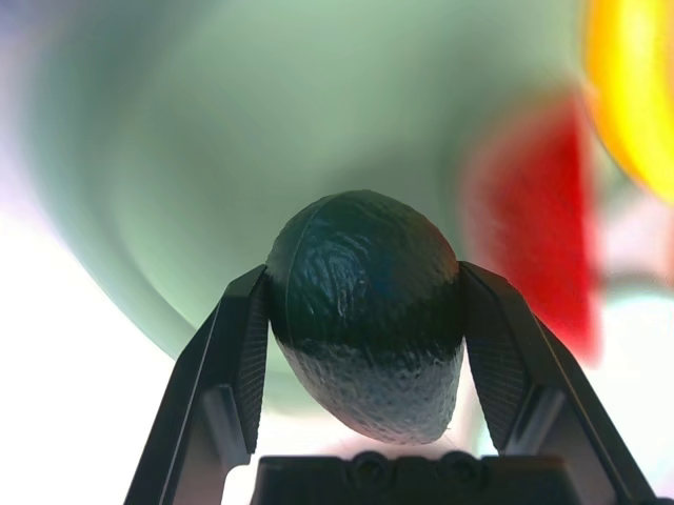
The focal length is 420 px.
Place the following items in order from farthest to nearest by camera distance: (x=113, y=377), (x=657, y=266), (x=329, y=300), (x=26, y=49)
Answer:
(x=657, y=266), (x=113, y=377), (x=26, y=49), (x=329, y=300)

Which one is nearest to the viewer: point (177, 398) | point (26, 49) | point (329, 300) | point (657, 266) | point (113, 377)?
point (177, 398)

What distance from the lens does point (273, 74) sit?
0.557ft

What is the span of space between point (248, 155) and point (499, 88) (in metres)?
0.124

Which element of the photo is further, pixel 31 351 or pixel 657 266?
pixel 657 266

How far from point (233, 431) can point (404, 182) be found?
0.147 m

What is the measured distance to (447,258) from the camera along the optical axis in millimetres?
111

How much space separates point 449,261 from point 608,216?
18.3 cm

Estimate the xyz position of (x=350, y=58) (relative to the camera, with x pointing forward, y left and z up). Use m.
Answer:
(0.176, -0.008, 0.083)

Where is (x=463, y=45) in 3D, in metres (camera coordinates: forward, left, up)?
(0.188, -0.060, 0.094)

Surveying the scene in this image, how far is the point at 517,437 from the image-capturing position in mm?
84

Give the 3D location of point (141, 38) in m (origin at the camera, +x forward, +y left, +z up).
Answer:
(0.154, 0.071, 0.080)

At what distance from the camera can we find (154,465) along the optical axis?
0.214 feet

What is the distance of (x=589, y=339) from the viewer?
182 millimetres

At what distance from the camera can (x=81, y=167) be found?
16.2cm

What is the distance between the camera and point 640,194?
0.241 meters

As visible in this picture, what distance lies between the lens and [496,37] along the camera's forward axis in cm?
19.0

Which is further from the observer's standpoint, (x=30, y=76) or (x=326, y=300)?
(x=30, y=76)

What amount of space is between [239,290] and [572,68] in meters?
0.202

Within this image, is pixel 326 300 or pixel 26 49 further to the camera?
pixel 26 49

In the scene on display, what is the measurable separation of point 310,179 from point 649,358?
26.6cm

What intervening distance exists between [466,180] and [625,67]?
3.47 inches

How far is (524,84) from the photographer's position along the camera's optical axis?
201 mm
